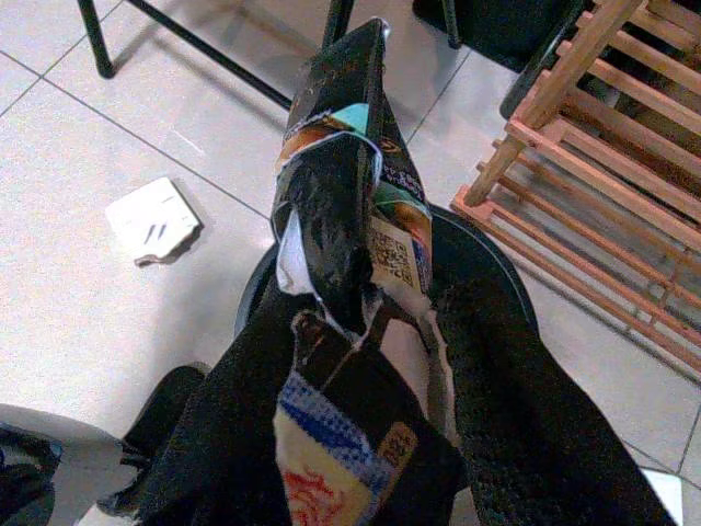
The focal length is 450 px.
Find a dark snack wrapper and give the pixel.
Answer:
[344,198]

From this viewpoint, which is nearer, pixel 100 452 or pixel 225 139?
pixel 100 452

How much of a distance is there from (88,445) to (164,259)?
0.302 m

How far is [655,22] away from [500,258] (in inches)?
12.31

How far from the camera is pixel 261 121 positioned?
702 millimetres

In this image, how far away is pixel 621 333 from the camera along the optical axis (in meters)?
0.637

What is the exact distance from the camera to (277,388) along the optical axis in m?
0.064

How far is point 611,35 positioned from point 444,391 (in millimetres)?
353

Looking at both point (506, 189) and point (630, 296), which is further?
point (506, 189)

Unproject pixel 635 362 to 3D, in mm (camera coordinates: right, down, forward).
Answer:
(407, 145, 626)

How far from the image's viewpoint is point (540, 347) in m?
0.074

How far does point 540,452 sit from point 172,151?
0.715 m

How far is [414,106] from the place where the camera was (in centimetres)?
72.4

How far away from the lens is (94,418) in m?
0.566

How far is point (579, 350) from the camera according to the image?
628 millimetres

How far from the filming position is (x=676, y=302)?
0.650 meters

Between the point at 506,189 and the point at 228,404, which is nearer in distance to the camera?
the point at 228,404

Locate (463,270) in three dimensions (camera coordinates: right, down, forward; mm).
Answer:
(115, 10, 448)
